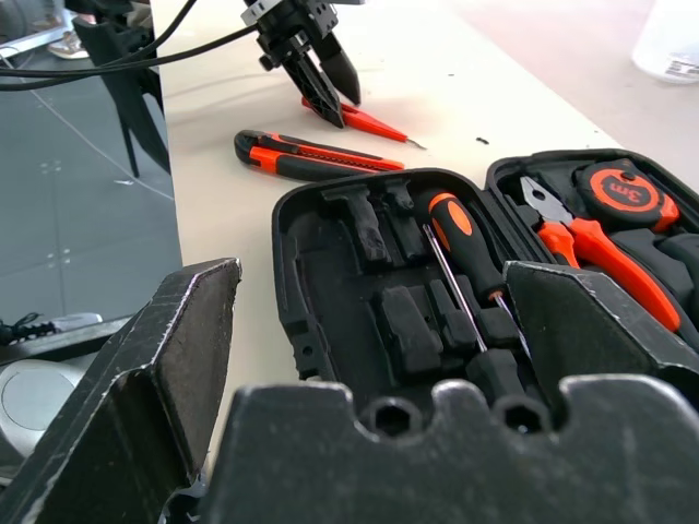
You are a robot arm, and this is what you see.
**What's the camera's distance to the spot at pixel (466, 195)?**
It's 11.5 in away.

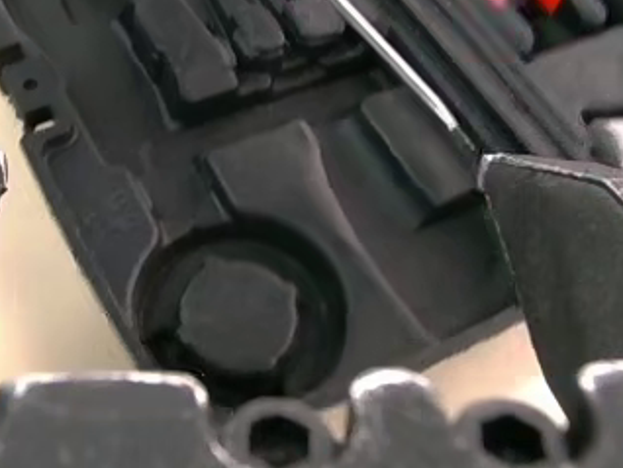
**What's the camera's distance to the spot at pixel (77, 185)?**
It's 8.5 in away.

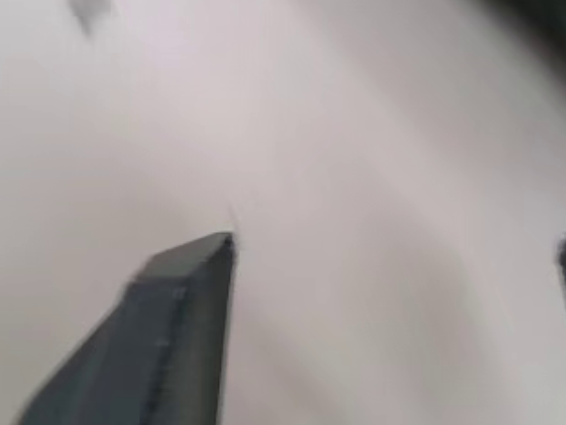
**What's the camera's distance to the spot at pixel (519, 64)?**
It's 5.8 in away.

